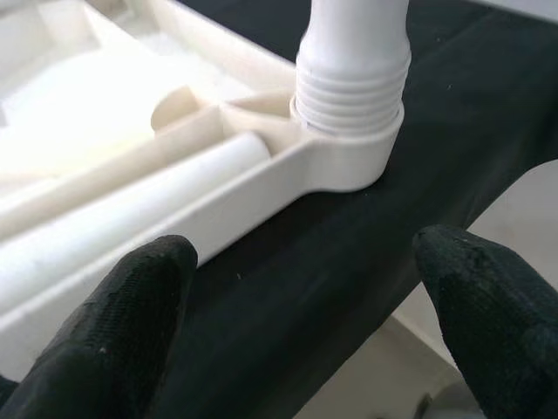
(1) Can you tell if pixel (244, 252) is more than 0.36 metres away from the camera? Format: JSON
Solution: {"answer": false}
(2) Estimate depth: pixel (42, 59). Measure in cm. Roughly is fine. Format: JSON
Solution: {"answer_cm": 32}
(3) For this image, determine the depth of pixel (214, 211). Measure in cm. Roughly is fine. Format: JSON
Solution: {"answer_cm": 17}
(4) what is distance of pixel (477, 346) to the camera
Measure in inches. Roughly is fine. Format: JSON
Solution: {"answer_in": 3}
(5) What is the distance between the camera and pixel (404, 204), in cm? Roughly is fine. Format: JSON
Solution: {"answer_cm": 21}
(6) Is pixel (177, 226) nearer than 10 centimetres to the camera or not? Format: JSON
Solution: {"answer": false}
